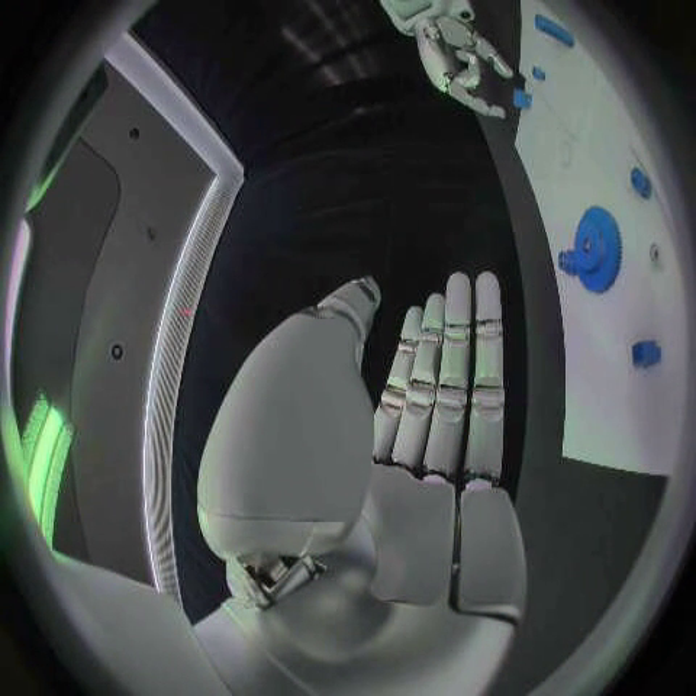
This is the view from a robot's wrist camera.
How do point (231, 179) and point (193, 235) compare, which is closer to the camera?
point (193, 235)
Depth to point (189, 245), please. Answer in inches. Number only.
34.5
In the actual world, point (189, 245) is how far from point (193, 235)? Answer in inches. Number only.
2.5
